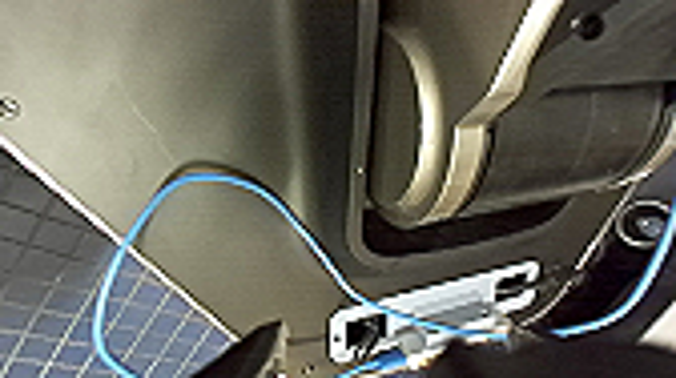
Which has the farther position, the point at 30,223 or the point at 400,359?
the point at 30,223

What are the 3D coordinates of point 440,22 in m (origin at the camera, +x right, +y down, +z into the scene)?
(0.048, -0.078, 0.158)

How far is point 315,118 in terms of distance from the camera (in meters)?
0.221

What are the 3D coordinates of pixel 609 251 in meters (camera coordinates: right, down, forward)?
(0.812, 0.152, 1.048)

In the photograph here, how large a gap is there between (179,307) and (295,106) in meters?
0.542

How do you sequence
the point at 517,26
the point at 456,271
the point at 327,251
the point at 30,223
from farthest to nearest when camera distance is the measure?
the point at 30,223, the point at 456,271, the point at 327,251, the point at 517,26

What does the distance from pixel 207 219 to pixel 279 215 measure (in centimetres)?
4.6

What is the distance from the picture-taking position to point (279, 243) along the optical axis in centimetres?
25.3

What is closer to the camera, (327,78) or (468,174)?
(468,174)

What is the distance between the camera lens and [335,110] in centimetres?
21.1

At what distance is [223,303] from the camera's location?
0.256 metres

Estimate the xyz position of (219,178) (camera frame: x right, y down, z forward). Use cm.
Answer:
(-6.7, -1.2, 21.4)

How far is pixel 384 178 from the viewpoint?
8.42 inches

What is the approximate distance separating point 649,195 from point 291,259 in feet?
3.805

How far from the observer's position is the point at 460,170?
16.9 cm

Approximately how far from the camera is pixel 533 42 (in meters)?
0.131

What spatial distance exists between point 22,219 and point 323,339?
1.512 ft

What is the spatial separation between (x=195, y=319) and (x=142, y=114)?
1.823 ft

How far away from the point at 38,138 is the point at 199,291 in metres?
0.127

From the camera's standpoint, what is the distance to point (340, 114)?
0.687ft

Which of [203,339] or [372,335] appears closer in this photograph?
[372,335]

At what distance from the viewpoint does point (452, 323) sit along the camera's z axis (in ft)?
1.038

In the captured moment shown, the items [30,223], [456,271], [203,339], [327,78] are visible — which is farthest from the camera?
[203,339]
